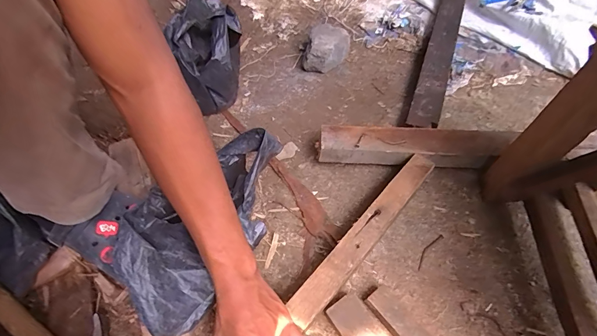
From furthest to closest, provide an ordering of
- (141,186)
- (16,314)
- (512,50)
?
(512,50) → (141,186) → (16,314)

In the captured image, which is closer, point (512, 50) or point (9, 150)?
point (9, 150)

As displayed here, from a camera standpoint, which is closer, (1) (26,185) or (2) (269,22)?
(1) (26,185)

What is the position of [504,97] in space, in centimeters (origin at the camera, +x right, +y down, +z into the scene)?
(42.6, -14.6, 70.9)

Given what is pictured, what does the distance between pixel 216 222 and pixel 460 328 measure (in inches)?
14.45

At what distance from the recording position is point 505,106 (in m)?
0.692

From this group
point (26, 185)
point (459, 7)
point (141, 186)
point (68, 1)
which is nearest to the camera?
point (68, 1)

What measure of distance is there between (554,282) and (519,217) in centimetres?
12.0

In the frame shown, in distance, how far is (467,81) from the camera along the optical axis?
72.0cm

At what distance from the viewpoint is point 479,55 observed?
77.2 cm

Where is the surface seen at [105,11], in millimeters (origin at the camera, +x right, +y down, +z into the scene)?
(-140, -113, 249)

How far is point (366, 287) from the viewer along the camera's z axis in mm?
505

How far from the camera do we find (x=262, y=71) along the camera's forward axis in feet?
2.535

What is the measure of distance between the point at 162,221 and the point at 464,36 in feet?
2.566

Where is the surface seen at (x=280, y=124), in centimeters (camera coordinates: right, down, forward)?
(-3.6, -8.6, 68.1)

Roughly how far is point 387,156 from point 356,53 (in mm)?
327

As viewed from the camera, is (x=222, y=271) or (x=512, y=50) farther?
(x=512, y=50)

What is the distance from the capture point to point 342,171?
61.6cm

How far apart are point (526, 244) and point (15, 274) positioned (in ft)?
2.444

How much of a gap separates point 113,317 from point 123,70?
0.390 metres

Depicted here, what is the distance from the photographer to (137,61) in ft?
0.935

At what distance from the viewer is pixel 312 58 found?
0.727 metres

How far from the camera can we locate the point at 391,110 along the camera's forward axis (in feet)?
2.288
